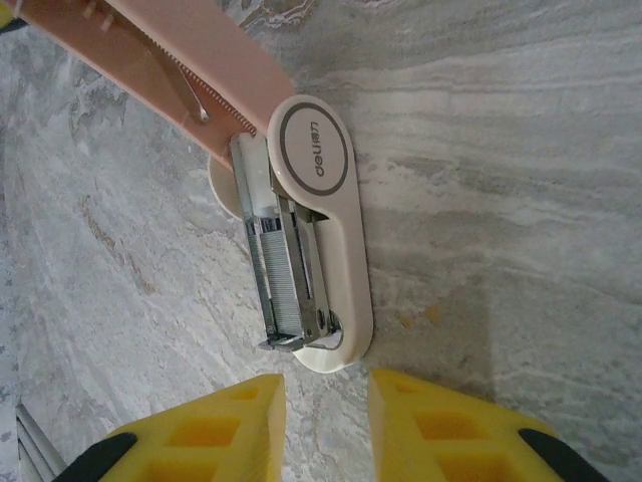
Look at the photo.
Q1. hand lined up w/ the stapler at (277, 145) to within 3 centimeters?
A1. no

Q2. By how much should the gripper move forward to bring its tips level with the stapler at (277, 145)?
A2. 1.1 centimeters

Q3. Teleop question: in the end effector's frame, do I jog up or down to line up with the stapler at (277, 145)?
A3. up

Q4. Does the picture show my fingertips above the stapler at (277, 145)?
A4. no

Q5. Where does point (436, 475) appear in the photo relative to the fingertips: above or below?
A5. below

